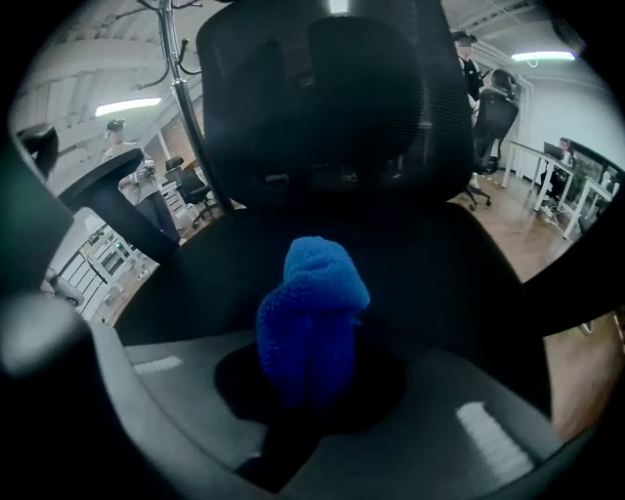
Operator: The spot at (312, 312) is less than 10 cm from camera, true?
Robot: yep
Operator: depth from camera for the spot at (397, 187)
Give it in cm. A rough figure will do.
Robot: 20 cm
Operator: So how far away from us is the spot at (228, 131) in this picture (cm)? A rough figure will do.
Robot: 20 cm
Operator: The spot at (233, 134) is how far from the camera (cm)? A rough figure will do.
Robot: 20 cm
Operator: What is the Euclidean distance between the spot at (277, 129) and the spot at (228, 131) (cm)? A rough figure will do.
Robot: 10 cm
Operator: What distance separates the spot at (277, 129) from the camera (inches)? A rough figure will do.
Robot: 7 in
